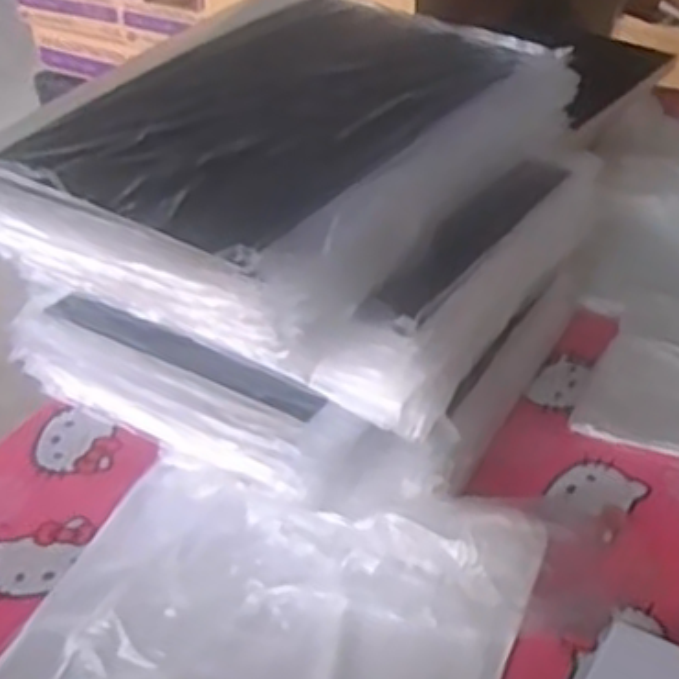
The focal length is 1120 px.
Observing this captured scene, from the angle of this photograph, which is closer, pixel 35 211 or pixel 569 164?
pixel 35 211

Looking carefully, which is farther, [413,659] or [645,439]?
[645,439]

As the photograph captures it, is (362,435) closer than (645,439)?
Yes

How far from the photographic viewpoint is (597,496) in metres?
0.897

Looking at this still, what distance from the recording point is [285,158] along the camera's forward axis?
81.6 centimetres

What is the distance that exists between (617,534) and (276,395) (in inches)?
11.31

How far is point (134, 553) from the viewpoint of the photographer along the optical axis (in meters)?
0.871

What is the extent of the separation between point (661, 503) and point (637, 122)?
2.077 ft

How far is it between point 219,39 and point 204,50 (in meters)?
0.021

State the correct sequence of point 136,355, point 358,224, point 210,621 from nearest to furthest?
point 358,224 < point 210,621 < point 136,355

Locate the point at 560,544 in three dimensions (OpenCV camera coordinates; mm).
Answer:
(171, 158, 858)

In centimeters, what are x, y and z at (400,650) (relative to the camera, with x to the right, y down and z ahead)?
(4.4, 21.7, 78.8)

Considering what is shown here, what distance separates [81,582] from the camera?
0.865 m

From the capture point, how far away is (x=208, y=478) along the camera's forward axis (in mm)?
913

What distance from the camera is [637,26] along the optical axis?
2.567 m

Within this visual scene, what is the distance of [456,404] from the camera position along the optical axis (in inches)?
35.19

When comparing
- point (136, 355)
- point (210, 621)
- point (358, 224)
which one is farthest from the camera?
point (136, 355)

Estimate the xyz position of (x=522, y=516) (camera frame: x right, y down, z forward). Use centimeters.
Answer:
(14.2, 13.8, 86.8)

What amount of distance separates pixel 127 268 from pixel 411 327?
0.659 feet

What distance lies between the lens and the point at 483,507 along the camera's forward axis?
867 millimetres

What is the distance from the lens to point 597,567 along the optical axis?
0.839 meters

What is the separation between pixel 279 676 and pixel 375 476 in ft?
0.513

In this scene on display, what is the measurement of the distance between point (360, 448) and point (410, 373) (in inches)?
3.41
